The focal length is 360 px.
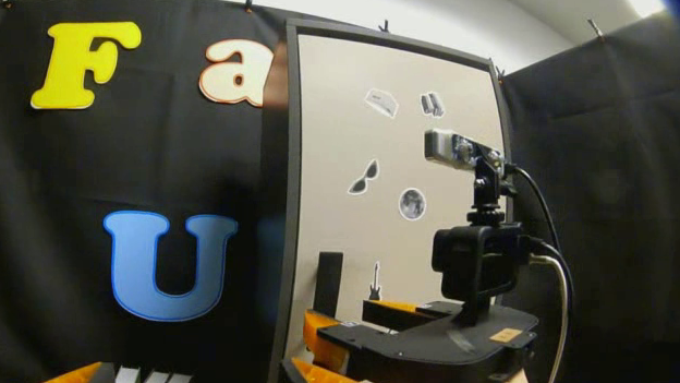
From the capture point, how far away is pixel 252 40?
952 millimetres

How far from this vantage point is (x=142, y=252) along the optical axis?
70.8cm

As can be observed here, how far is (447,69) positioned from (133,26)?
2.782 feet

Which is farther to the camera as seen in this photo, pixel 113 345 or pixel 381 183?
pixel 113 345

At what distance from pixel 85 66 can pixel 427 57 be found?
0.85 metres

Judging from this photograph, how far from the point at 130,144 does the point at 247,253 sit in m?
0.43

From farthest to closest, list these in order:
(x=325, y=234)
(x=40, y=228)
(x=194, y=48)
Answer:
(x=194, y=48)
(x=40, y=228)
(x=325, y=234)

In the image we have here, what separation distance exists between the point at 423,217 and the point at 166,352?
69.2 centimetres

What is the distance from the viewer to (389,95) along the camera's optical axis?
0.54 meters

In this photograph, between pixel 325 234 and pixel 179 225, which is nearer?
pixel 325 234

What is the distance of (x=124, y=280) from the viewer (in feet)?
2.22

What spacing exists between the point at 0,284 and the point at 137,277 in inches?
14.46

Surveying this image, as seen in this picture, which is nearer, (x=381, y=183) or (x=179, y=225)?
(x=381, y=183)

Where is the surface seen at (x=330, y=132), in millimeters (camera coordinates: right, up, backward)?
(-10, 93, -488)

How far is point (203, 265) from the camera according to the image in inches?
30.40

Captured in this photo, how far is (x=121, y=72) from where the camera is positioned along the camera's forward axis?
750mm

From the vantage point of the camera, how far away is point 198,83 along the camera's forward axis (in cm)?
84.8

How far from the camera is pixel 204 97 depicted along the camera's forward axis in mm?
847

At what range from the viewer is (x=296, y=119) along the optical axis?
0.47m

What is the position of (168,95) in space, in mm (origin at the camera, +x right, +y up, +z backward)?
(-431, 297, -803)

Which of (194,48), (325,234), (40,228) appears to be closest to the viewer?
(325,234)

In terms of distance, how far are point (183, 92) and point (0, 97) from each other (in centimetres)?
52.2

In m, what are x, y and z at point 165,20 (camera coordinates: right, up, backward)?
(-0.466, 0.602, -0.837)
